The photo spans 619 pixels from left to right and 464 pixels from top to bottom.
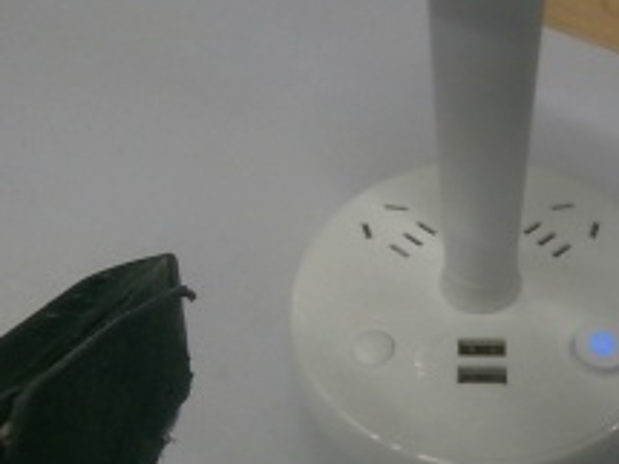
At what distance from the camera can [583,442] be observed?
0.144m

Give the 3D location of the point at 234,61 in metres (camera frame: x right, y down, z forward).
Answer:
(-0.038, -0.091, 0.350)

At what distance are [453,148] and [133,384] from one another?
9.0cm

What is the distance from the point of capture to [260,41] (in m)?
0.361

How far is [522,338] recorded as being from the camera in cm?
16.6

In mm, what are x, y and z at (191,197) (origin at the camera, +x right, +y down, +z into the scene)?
(-48, -15, 278)

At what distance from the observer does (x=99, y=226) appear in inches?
10.86

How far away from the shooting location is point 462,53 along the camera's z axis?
121mm

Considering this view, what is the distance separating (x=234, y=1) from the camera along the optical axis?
0.400 m

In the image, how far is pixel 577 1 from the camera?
1.250 ft

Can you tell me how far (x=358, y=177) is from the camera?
0.883ft

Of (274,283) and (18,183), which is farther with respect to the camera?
(18,183)

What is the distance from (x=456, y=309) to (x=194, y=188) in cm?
14.5

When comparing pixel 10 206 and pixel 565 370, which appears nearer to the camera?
pixel 565 370

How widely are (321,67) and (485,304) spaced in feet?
0.649

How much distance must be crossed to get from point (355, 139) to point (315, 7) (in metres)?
0.132

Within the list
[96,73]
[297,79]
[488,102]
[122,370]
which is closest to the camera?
[122,370]

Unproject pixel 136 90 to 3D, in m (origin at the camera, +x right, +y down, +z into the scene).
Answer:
(-0.086, -0.073, 0.345)

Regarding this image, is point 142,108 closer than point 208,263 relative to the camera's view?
No

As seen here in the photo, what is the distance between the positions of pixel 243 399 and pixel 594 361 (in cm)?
11.0

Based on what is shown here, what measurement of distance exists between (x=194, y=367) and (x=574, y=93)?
0.687 ft

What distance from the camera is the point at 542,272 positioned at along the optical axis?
0.180m

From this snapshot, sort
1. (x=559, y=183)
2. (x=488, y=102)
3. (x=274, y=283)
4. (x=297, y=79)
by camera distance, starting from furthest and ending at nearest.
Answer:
1. (x=297, y=79)
2. (x=274, y=283)
3. (x=559, y=183)
4. (x=488, y=102)
